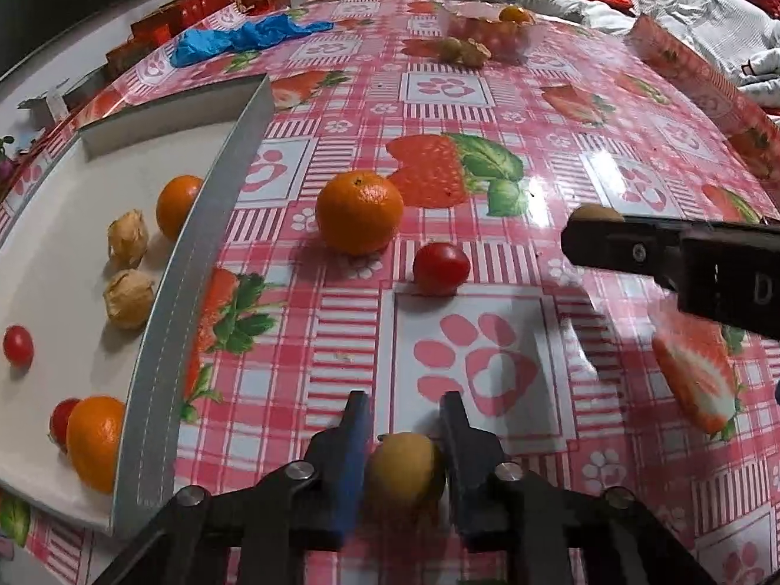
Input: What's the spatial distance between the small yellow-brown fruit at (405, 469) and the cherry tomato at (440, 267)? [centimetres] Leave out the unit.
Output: 8.0
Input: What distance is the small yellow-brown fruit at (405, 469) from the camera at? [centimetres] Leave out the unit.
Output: 9.5
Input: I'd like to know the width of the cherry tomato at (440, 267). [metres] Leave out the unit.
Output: 0.024
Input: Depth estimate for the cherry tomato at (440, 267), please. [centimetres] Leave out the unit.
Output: 14.4
